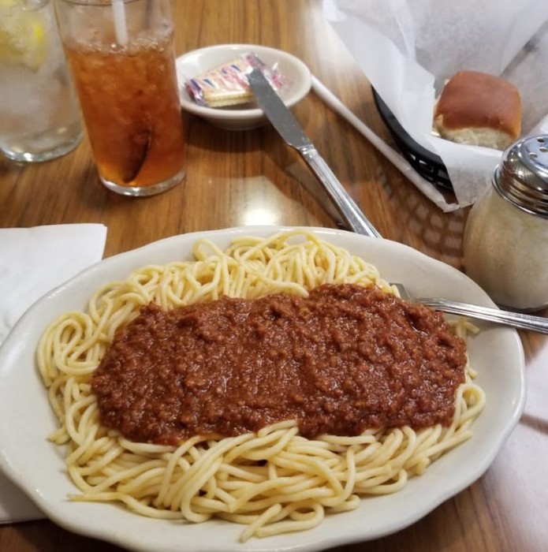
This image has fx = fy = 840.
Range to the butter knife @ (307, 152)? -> 25.1 inches
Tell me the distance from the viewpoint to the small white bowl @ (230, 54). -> 29.1 inches
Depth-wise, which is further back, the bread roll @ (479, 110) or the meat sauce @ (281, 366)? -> the bread roll
